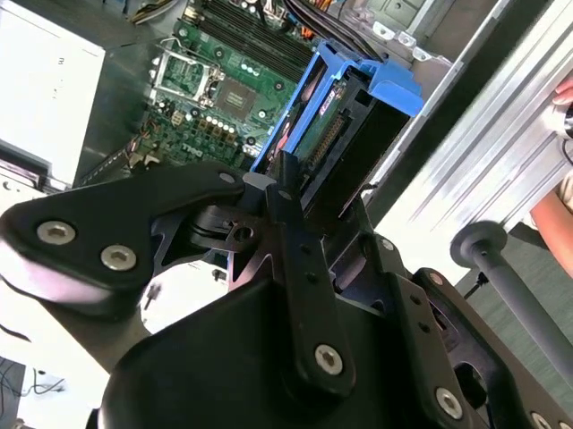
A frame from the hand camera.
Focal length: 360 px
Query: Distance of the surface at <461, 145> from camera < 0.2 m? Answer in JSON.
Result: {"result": false}
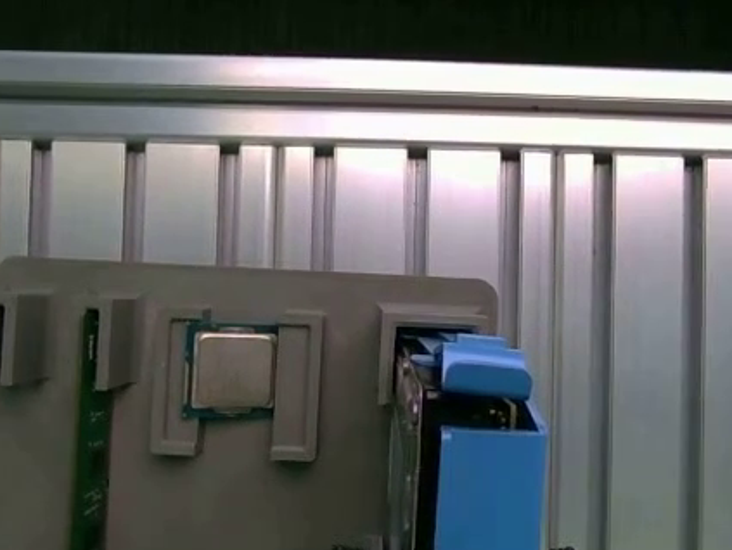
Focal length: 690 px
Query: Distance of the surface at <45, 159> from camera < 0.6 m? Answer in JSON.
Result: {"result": true}
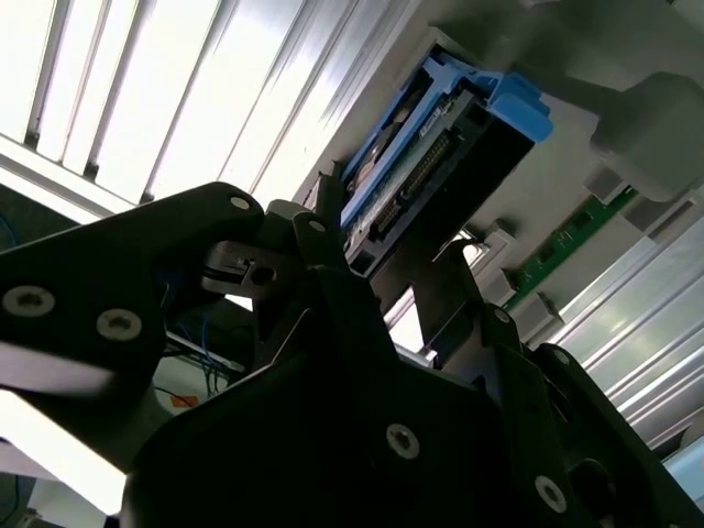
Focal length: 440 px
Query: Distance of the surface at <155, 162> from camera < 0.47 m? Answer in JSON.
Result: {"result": true}
